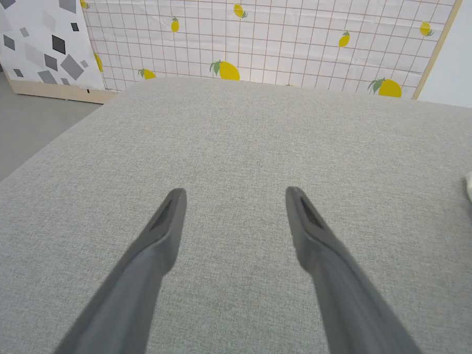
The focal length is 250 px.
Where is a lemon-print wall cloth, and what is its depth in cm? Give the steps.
Pixel: (350, 45)
Edge pixels: (93, 49), (434, 49)
Span in pixels = 434 - 93 = 341 px
True span ≈ 124.7 cm
Depth = focal length * true span / span in pixels = 250 * 124.7 / 341 = 91.4 cm
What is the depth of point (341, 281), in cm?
6.5
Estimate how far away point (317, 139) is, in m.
0.310
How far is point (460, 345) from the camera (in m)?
0.158
